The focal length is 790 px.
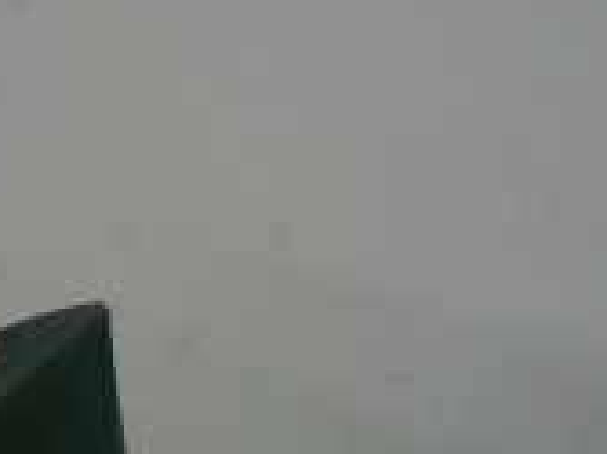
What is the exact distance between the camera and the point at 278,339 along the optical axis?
8.16 inches

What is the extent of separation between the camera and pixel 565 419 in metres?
0.18

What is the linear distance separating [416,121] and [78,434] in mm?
184

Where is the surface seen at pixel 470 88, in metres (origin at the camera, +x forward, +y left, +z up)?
(0.254, -0.054, 0.045)

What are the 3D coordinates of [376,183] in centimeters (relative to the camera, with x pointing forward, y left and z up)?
(23.5, -2.2, 1.3)

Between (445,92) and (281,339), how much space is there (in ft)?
0.33

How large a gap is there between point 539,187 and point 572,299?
0.04 metres

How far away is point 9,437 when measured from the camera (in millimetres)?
73

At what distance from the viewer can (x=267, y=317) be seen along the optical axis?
0.21 meters

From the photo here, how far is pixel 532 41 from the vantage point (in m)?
0.26

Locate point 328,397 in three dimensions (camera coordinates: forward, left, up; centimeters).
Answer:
(19.4, -0.7, -4.2)

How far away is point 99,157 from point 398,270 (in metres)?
0.10

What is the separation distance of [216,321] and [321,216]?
0.142 feet

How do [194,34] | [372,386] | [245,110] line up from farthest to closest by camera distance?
1. [194,34]
2. [245,110]
3. [372,386]

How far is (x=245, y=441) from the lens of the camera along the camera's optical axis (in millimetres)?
191

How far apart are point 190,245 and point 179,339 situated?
0.03 m

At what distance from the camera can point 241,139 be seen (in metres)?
0.26

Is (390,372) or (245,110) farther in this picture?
(245,110)

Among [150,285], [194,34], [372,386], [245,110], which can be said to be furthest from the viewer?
[194,34]

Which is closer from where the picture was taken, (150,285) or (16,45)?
(150,285)

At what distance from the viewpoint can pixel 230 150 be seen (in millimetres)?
253

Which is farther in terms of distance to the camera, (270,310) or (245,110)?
(245,110)

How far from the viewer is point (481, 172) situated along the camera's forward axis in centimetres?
23.2
